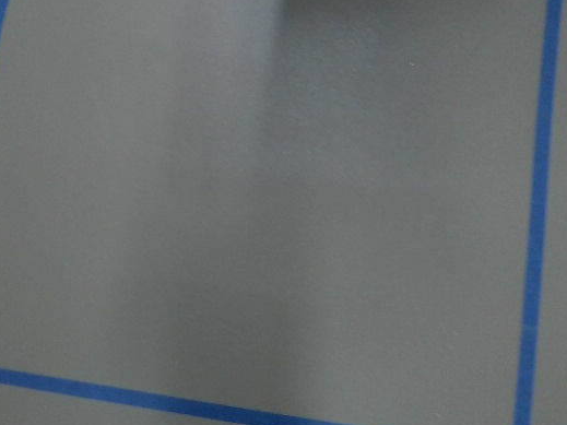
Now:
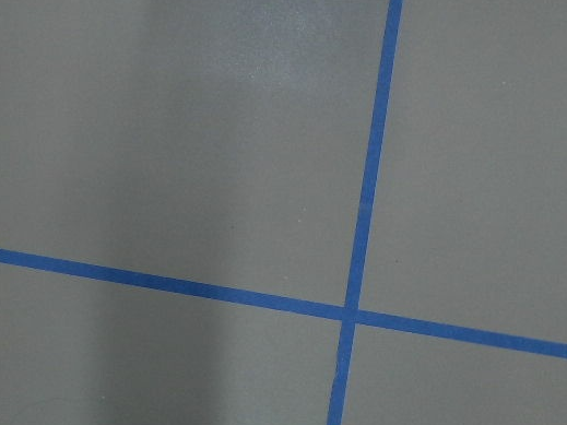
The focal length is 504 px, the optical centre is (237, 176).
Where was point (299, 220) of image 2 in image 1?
[451, 344]
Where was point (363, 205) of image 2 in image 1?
[526, 326]
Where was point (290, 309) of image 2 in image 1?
out of view
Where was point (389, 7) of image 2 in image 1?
[539, 95]
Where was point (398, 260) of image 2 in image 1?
out of view
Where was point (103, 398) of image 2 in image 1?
out of view
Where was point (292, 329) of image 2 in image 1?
out of view
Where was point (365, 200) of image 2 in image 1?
[528, 320]
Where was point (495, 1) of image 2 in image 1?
out of view
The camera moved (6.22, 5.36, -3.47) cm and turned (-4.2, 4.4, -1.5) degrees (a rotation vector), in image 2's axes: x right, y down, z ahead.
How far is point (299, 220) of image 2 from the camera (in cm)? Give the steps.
In image 1: (451, 344)
Lens distortion: small
With the camera's turn undone = (451, 344) rotated by (4.2, -4.4, 1.5) degrees = (399, 305)
Parallax in x = 399 - 299 = 100 px
Pixels from centre = 399 - 237 = 162 px
Depth = (focal length · move right - pixels from centre · move ahead) / parallax = (504 · 6.22 - 162 · (-3.47)) / 100 = (3134.88 - (-562.14)) / 100 = 3697.02 / 100 = 37.0 cm
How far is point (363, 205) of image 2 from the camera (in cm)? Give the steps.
In image 1: (526, 326)
Lens distortion: small
With the camera's turn undone = (526, 326) rotated by (4.2, -4.4, 1.5) degrees = (469, 288)
Parallax in x = 469 - 363 = 106 px
Pixels from centre = 469 - 237 = 232 px
Depth = (focal length · move right - pixels from centre · move ahead) / parallax = (504 · 6.22 - 232 · (-3.47)) / 106 = (3134.88 - (-805.04)) / 106 = 3939.92 / 106 = 37.2 cm
